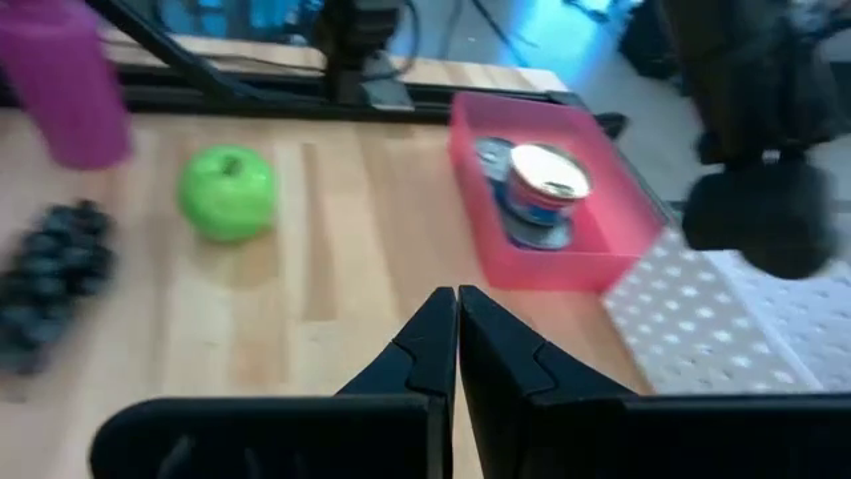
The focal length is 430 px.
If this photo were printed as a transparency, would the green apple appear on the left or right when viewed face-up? Left.
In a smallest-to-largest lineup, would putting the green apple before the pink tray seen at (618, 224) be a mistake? No.
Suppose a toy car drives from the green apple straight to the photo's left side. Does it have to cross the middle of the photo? No.
